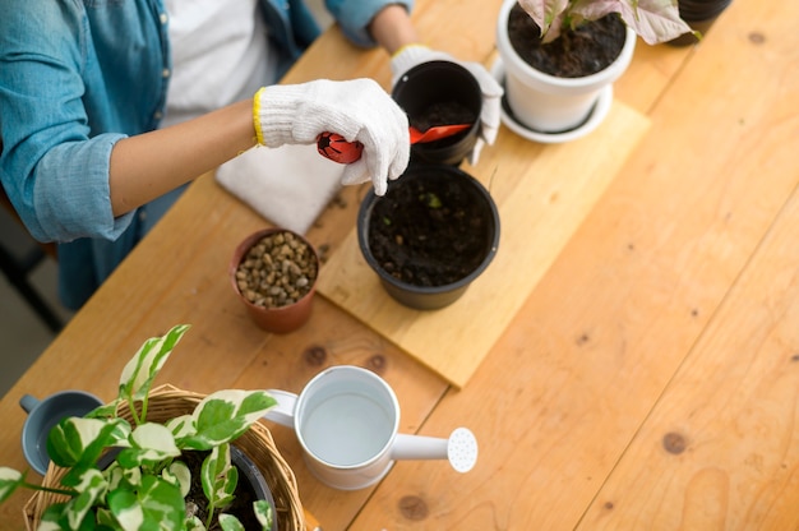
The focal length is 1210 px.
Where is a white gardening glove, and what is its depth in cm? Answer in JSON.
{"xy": [341, 119], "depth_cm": 130.7}
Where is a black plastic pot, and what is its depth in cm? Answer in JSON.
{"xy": [451, 207], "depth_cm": 141.4}
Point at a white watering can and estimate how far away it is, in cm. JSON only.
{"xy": [359, 429], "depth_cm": 134.9}
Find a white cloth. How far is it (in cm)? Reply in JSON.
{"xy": [283, 183], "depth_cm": 147.7}
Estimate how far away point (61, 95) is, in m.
1.35
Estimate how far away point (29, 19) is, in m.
1.32
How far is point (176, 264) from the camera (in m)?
1.46
